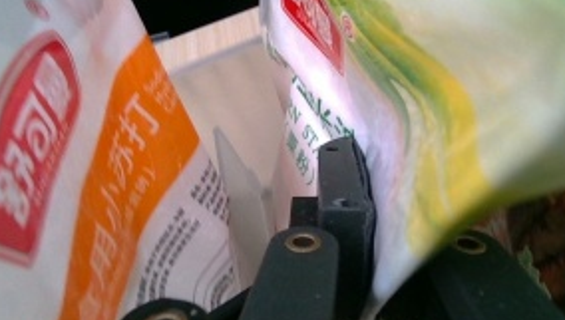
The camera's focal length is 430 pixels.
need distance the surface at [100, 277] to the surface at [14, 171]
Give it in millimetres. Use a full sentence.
Between the surface at [100, 277] and the surface at [14, 171], the distance is 42 millimetres.

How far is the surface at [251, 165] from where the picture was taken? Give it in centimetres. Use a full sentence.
From the viewpoint of this photo, the surface at [251, 165] is 24 centimetres away.

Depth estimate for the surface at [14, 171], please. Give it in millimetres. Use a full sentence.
The surface at [14, 171] is at a depth of 73 millimetres.

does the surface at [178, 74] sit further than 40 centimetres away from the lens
No.

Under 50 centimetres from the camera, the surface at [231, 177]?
Yes.

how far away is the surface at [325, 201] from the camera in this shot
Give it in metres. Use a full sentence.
The z-distance from the camera to the surface at [325, 201] is 0.08 metres.

